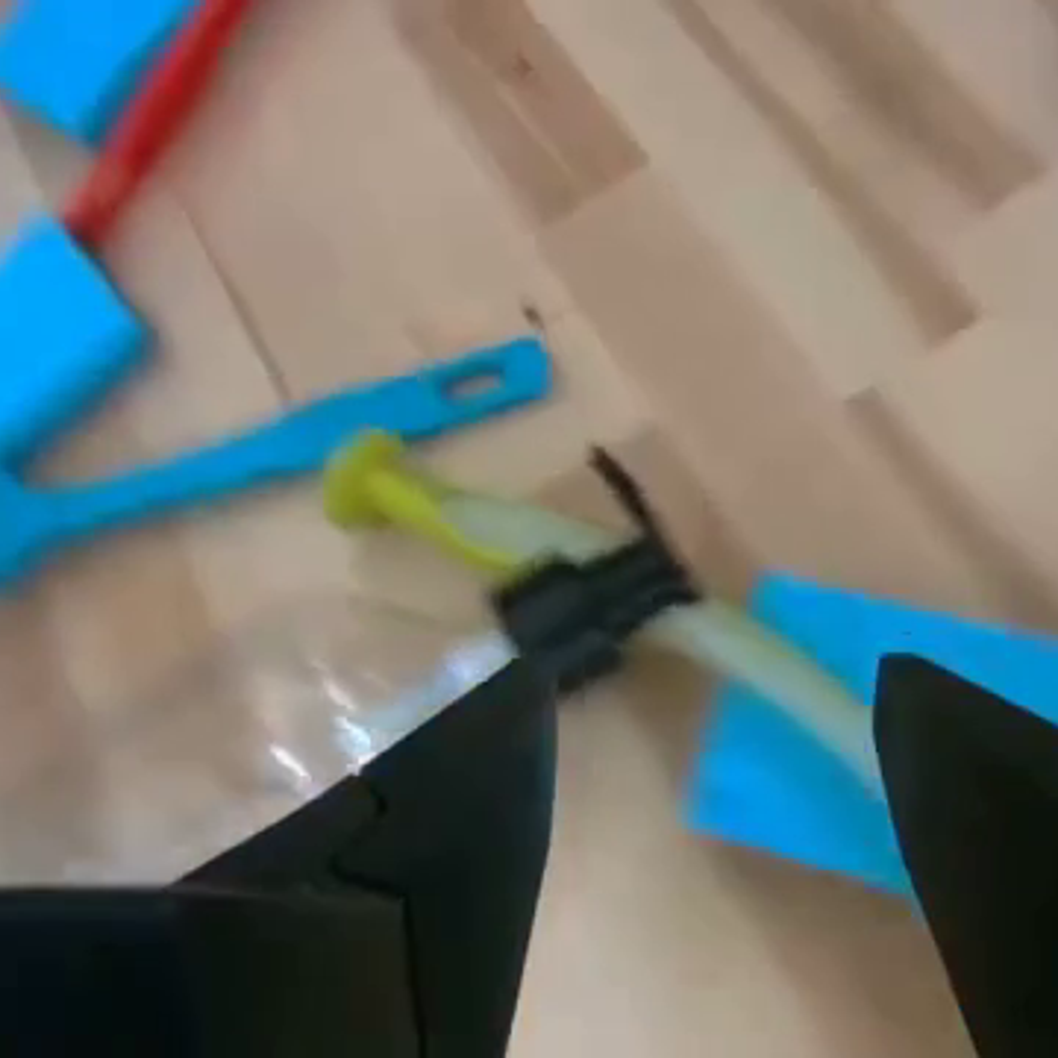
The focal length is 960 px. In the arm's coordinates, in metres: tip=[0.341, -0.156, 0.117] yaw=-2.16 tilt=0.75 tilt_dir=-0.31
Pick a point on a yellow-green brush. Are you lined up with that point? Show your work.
Yellow-green brush: pixel (483, 536)
Spot straight below the gripper: (808, 799)
Offset right in the image ~ -0.080 m
Offset up in the image ~ 0.069 m
Image right, in the arm's axes = (cos(yaw), sin(yaw)) = (cos(-2.16), sin(-2.16)) = (-0.556, -0.831)
Image up, in the arm's axes = (-sin(yaw), cos(yaw)) = (0.831, -0.556)
Move = offset right * image right + offset up * image up = -0.080 * (-0.556, -0.831) + 0.069 * (0.831, -0.556) = (0.102, 0.028) m
Target = tip + move = (0.341, -0.156) + (0.102, 0.028) = (0.443, -0.128) m
Length of the move = sqrt(0.102**2 + 0.028**2) = 0.106 m
Lined up (within 0.02 m)? 0.106 >= 0.02, so no
